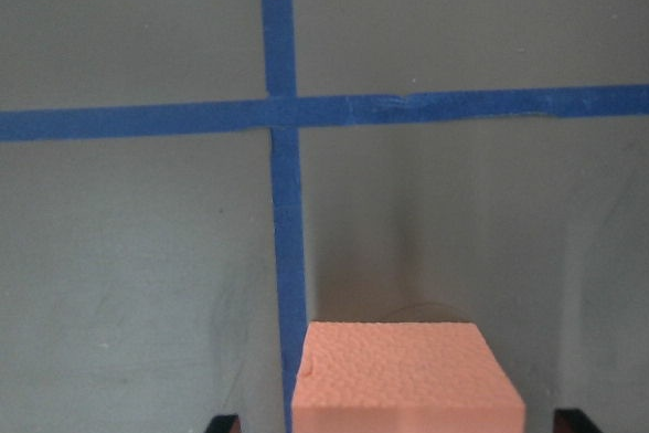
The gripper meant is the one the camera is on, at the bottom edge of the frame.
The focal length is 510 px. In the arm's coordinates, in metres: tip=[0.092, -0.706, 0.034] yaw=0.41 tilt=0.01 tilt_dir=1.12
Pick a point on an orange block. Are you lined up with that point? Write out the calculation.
Orange block: pixel (402, 413)
Spot straight below the gripper: (393, 423)
Error right in the picture ~ 0.000 m
Error up in the picture ~ 0.017 m
Picture right, in the arm's axes = (cos(yaw), sin(yaw)) = (cos(0.41), sin(0.41)) = (0.917, 0.399)
Picture up, in the arm's axes = (-sin(yaw), cos(yaw)) = (-0.399, 0.917)
Move = error right * picture right + error up * picture up = 0.000 * (0.917, 0.399) + 0.017 * (-0.399, 0.917) = (-0.007, 0.016) m
Goal = tip + move = (0.092, -0.706) + (-0.007, 0.016) = (0.085, -0.690) m
Distance to move = sqrt((-0.007)**2 + 0.016**2) = 0.017 m
Lined up (within 0.02 m)? 0.017 < 0.02, so yes
